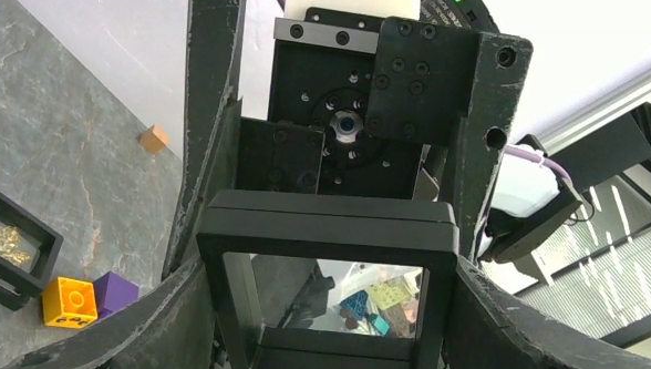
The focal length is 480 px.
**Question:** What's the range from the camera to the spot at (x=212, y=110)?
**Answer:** Depth: 18.4 centimeters.

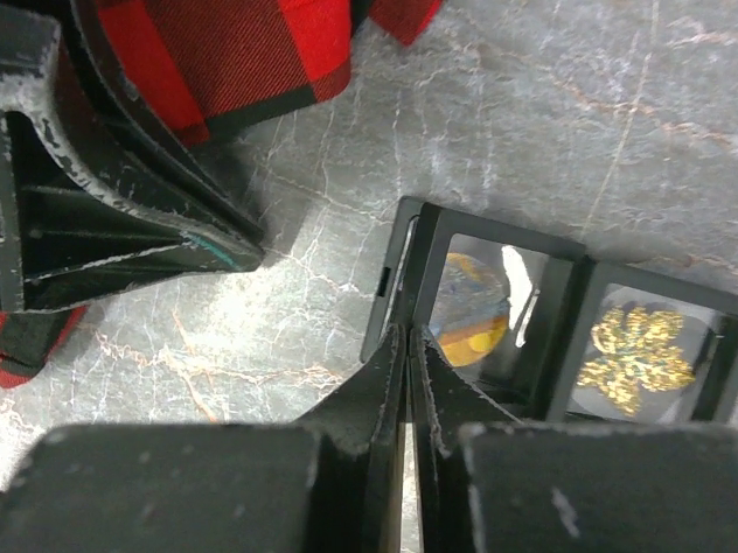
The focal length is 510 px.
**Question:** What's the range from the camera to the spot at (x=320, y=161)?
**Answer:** Depth: 20.8 centimeters.

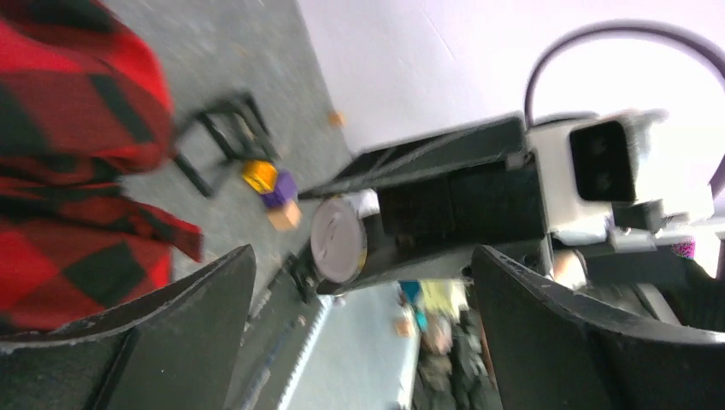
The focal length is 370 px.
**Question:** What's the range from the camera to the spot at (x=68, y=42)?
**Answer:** Depth: 19.4 centimeters.

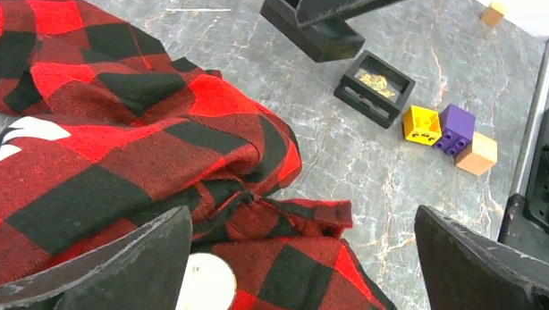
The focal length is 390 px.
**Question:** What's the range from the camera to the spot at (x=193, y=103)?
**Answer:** Depth: 23.8 centimeters.

